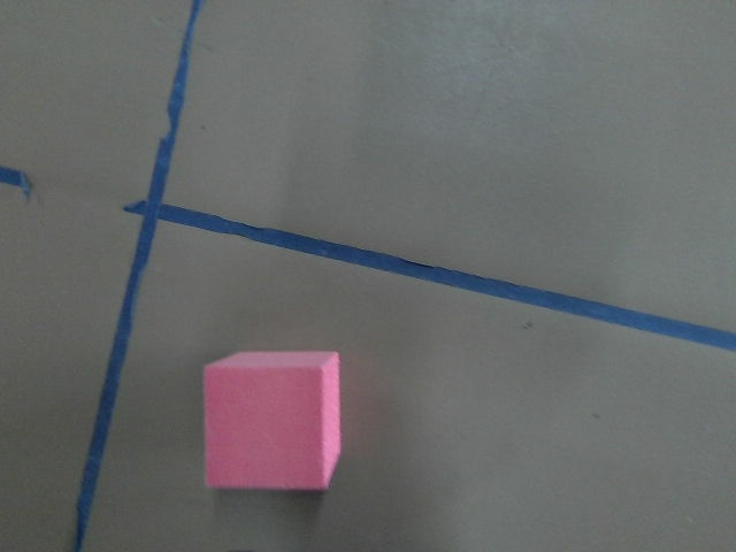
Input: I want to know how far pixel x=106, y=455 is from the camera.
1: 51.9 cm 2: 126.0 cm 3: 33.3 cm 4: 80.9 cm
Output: 3
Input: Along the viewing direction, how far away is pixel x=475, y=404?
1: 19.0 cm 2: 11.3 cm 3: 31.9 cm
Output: 3
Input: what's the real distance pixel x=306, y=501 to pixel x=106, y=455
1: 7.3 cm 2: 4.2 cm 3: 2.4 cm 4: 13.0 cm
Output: 4
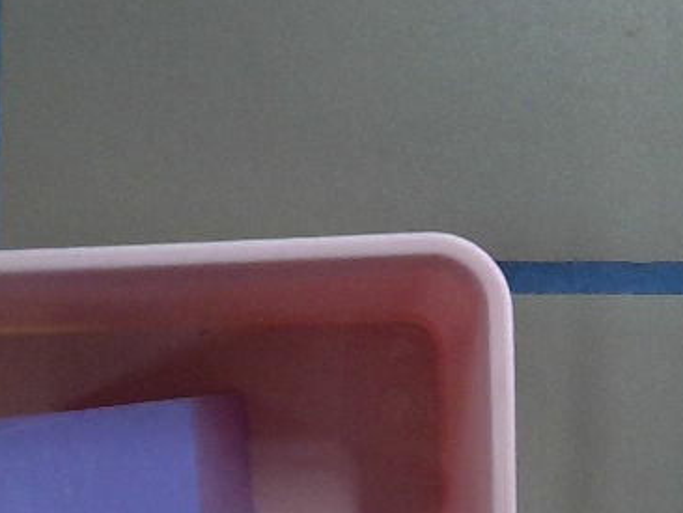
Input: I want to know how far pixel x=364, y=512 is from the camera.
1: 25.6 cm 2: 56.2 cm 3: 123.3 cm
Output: 1
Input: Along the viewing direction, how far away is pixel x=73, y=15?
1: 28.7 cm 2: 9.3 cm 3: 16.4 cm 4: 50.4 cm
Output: 1
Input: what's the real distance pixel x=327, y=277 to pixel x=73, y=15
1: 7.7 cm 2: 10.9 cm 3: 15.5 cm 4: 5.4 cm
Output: 3
